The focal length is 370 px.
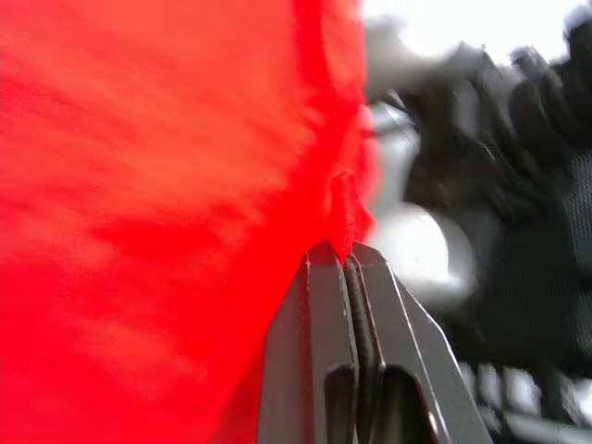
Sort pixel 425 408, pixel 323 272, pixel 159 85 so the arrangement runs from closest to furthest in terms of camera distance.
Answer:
pixel 425 408, pixel 323 272, pixel 159 85

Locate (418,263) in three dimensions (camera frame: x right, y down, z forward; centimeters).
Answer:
(9.9, 3.4, 29.3)

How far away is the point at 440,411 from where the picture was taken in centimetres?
5.3

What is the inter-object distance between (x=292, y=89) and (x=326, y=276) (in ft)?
0.298

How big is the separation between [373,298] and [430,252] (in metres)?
0.244

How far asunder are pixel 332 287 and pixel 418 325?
0.017 metres

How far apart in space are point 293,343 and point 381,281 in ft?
0.069

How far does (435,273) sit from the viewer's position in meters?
0.287

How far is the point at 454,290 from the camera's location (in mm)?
283

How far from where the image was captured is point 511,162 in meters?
0.289

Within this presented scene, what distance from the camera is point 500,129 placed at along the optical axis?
11.50 inches

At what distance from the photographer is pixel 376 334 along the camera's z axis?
0.063m

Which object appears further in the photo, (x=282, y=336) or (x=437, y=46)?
(x=437, y=46)

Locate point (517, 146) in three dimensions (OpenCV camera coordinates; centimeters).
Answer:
(17.3, -5.8, 28.3)

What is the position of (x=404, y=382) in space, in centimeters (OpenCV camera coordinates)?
(1.7, 2.6, 5.8)

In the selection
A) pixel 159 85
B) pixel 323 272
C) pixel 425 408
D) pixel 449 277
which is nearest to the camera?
pixel 425 408

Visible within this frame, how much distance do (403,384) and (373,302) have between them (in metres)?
0.015

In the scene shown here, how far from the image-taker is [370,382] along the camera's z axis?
0.198 feet

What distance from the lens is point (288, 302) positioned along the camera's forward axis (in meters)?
0.071

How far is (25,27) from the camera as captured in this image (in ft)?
0.402

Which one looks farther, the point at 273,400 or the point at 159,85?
the point at 159,85

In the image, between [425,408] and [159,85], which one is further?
[159,85]
